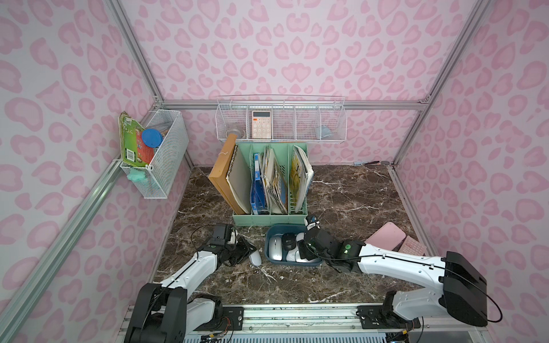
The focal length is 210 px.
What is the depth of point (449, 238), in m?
0.895
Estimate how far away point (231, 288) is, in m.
0.818
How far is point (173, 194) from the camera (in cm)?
110.6
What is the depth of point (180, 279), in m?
0.485
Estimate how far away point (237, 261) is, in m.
0.791
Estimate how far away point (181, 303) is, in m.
0.419
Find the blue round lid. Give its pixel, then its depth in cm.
(153, 138), 76.0 cm
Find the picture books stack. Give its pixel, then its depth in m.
(271, 169), 0.899 m
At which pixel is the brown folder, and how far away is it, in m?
(217, 176), 0.737 m
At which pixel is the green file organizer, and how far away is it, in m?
(280, 188), 0.937 m
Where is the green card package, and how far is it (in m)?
(133, 150), 0.707 m
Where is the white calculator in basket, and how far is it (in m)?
(261, 119), 0.953 m
